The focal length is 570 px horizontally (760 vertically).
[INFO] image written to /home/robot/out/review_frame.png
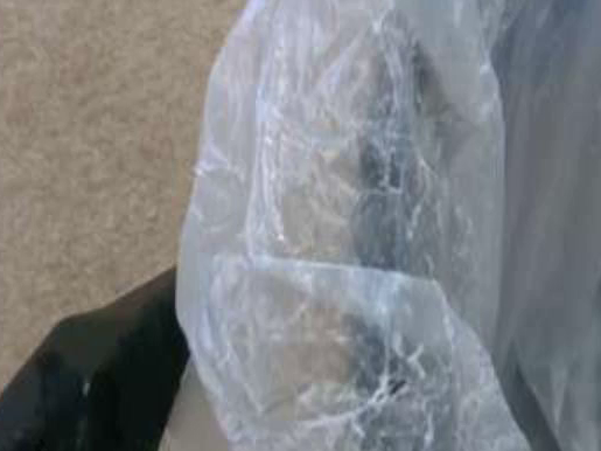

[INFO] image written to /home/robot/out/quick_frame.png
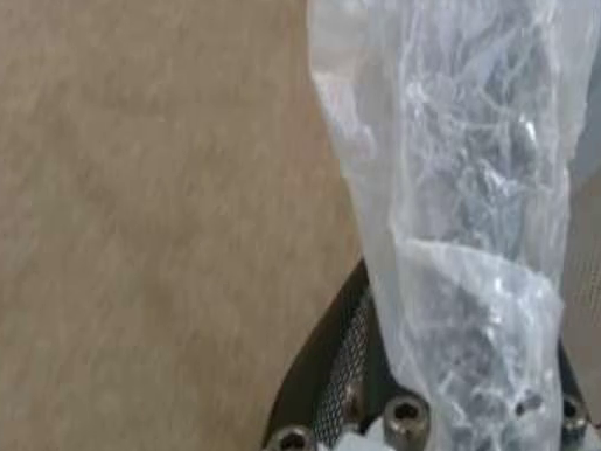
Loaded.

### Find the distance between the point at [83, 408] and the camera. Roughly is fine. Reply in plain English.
0.38 meters or so.

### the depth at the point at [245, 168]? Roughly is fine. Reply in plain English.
0.46 meters, roughly.

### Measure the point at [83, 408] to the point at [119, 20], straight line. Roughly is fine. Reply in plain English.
Just about 0.23 meters.

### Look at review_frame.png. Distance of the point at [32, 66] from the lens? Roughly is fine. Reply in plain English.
It's roughly 0.40 meters from the lens.

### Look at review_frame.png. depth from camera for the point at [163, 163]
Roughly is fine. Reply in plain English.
Close to 0.37 meters.

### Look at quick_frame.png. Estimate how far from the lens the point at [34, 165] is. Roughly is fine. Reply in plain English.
Roughly 0.43 meters.

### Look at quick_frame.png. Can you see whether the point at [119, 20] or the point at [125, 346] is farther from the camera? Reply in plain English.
It's the point at [119, 20].

